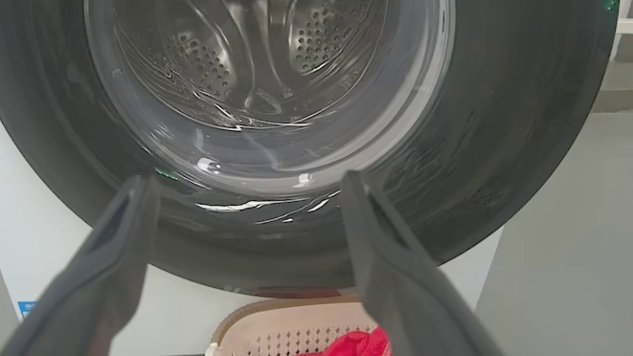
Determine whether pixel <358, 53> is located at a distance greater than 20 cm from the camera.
yes
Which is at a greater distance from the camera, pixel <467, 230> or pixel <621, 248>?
pixel <621, 248>
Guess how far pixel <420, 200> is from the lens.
44.5 cm
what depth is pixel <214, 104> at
45.5 cm
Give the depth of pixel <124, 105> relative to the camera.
41.5 cm
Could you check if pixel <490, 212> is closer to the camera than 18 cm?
no
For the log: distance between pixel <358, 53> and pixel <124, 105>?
22.9 cm
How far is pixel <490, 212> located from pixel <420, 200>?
5.8 cm
